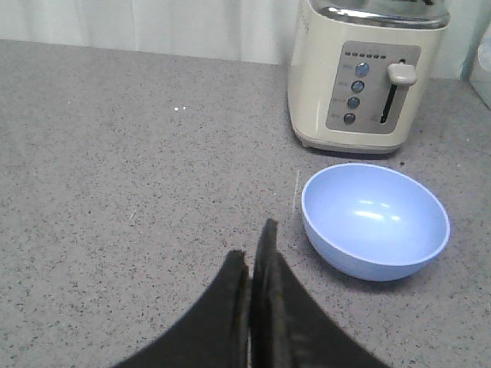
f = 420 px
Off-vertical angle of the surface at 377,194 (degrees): 29 deg
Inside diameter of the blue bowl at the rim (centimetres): 12.4 centimetres
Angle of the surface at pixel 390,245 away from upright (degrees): 77 deg
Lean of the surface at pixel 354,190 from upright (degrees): 30 deg
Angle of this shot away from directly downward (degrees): 49 deg
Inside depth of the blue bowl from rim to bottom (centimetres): 4.8 centimetres
